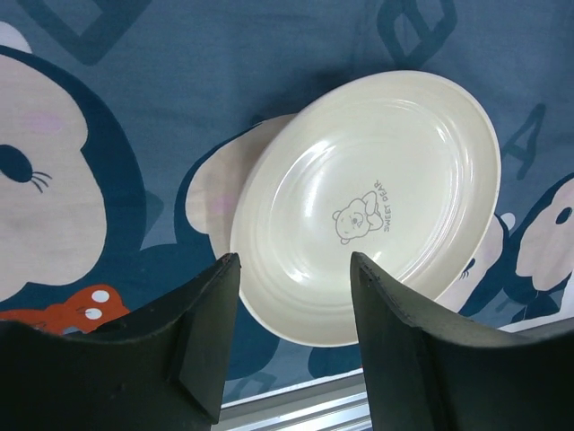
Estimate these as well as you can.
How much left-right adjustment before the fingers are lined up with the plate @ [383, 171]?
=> 6.1 centimetres right.
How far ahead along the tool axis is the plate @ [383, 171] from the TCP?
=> 9.6 centimetres.
